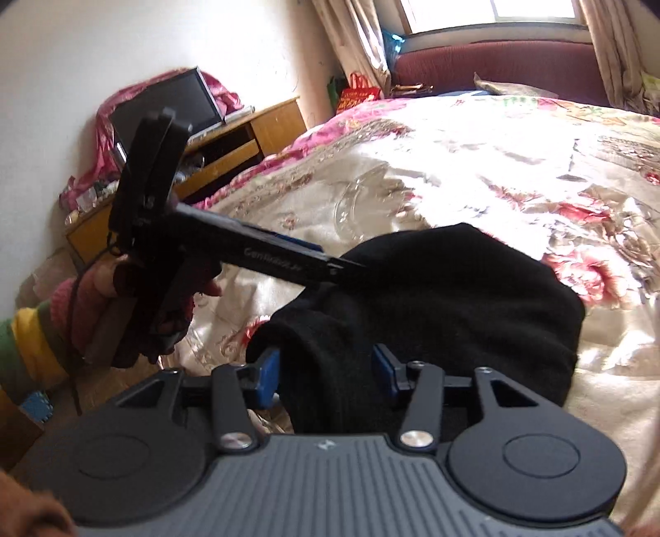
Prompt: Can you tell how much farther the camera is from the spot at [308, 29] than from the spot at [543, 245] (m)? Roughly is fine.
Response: 1.68

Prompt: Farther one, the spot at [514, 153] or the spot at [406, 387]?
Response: spot at [514, 153]

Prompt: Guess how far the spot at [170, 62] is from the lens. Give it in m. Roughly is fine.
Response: 1.34

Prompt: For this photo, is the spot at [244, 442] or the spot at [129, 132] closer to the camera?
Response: spot at [244, 442]

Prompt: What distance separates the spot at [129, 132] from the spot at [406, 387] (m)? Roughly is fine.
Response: 1.72

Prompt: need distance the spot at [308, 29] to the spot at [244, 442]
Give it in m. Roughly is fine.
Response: 2.87

